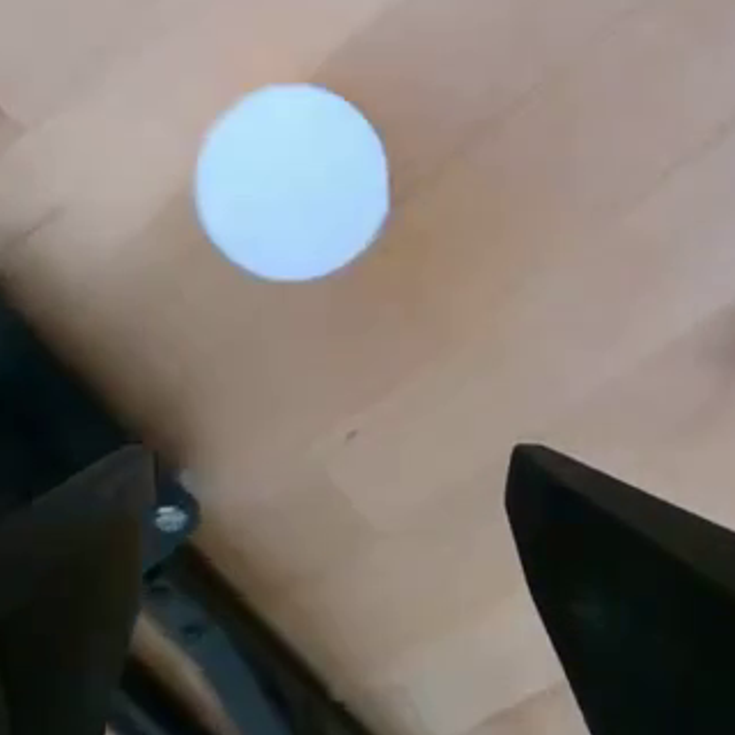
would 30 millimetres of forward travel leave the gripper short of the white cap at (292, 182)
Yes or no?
Yes.
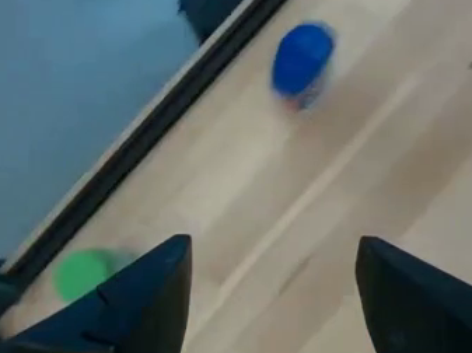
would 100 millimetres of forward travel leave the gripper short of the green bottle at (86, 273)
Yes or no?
Yes.
